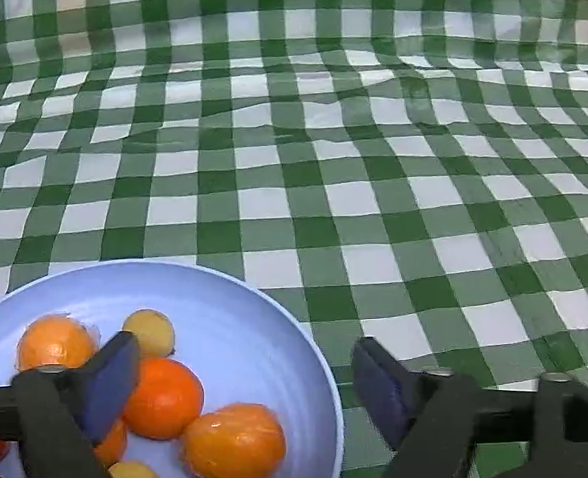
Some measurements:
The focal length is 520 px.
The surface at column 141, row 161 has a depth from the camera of 40.1 cm.
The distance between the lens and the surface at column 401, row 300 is 30.7 cm.
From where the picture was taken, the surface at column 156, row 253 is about 32.4 cm away.
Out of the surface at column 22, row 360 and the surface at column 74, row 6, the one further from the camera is the surface at column 74, row 6.
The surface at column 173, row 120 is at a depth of 45.1 cm.
